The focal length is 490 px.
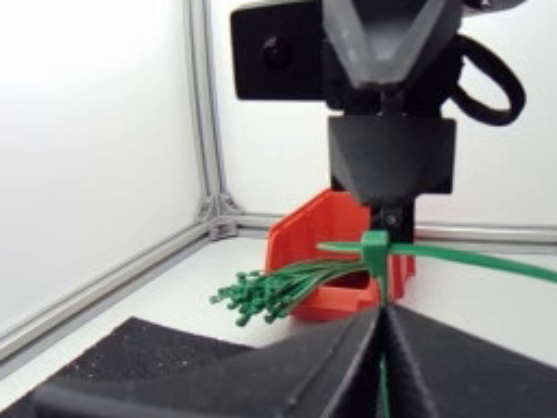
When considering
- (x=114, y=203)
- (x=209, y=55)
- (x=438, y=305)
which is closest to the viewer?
(x=438, y=305)

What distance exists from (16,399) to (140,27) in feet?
2.049

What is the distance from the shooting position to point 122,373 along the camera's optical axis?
0.535 m

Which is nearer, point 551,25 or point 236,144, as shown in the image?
point 551,25

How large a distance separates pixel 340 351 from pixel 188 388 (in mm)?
29

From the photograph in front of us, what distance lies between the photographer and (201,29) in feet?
2.949

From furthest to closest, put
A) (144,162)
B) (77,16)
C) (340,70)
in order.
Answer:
(144,162), (77,16), (340,70)

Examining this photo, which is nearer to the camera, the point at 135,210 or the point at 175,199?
the point at 135,210

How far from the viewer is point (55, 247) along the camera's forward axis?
2.288 ft

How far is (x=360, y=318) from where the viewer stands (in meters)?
0.095

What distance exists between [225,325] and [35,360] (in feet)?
0.893

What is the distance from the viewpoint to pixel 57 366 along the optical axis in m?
0.579

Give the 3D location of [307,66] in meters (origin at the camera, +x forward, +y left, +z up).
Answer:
(0.210, -0.012, 0.062)

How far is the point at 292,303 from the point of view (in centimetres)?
53.2

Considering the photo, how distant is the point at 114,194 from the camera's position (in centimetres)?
80.1

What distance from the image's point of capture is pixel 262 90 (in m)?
0.219

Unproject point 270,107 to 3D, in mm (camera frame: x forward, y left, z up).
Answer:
(903, 17, 186)

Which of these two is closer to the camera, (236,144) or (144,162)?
(144,162)

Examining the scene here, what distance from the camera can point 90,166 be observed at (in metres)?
0.752

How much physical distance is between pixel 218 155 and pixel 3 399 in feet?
2.045

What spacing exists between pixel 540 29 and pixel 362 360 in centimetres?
74.6

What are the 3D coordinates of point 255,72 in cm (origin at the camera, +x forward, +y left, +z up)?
(21.6, 1.2, 6.1)

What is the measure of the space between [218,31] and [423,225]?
528 millimetres
